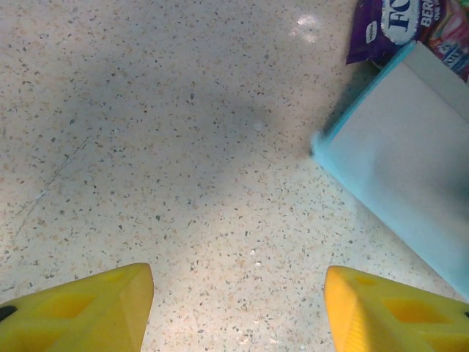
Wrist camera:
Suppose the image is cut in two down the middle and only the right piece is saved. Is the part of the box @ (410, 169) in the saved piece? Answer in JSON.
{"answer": "yes"}
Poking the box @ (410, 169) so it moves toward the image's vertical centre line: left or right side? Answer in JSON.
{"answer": "right"}
